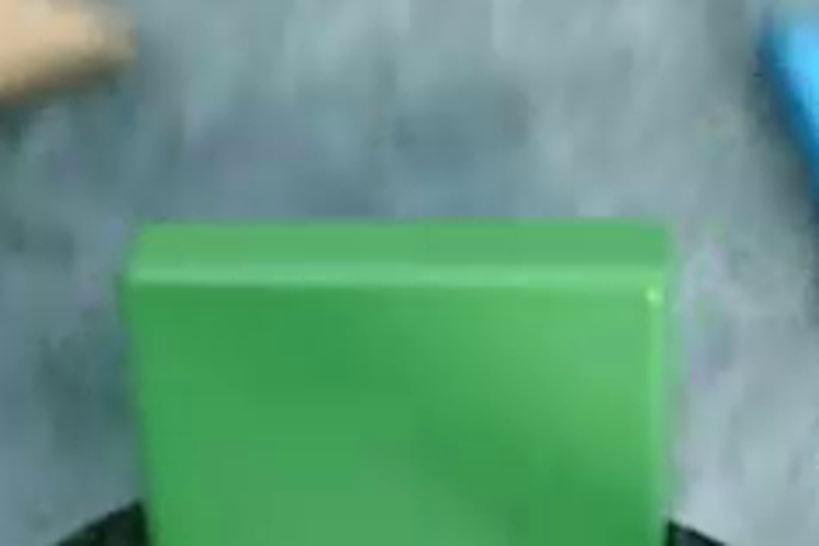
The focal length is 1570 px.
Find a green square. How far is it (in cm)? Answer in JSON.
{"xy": [400, 421], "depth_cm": 10.3}
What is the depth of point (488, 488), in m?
0.105
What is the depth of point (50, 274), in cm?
11.9
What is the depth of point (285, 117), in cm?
11.7
